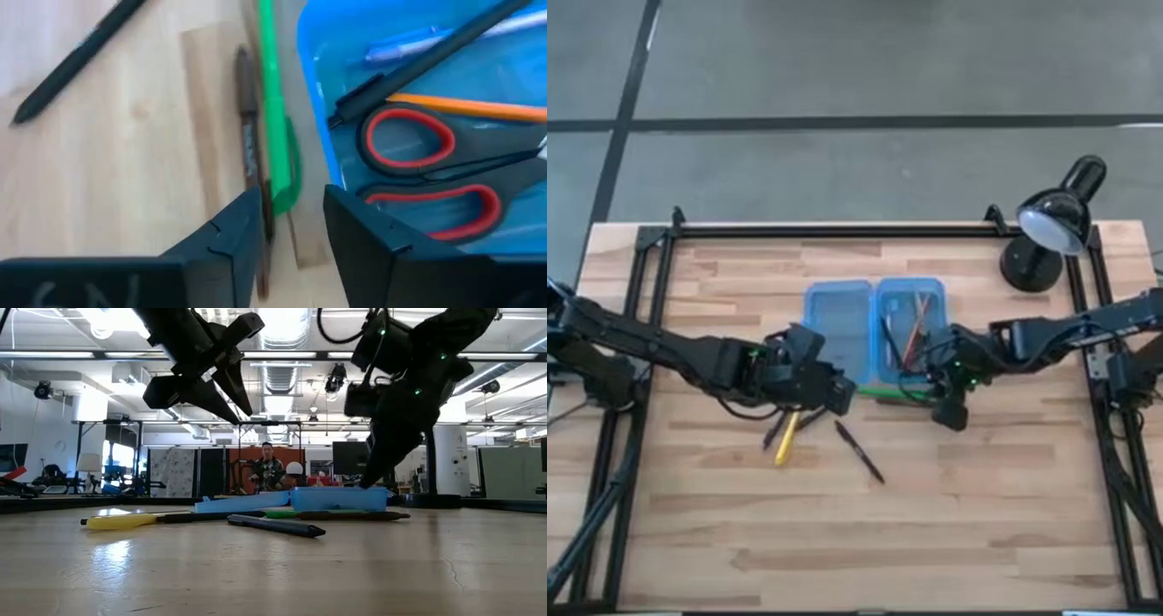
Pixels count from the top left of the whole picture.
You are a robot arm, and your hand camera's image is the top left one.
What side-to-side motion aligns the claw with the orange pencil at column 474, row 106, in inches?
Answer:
3.6 in to the right
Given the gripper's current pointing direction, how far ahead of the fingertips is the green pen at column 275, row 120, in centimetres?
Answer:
5.4 cm
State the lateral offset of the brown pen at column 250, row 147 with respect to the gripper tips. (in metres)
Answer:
0.023 m to the left
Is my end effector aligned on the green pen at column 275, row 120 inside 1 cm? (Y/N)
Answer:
N
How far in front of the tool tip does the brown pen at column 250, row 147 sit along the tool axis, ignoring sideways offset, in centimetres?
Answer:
5.2 cm
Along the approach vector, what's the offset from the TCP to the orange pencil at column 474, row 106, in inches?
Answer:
1.7 in
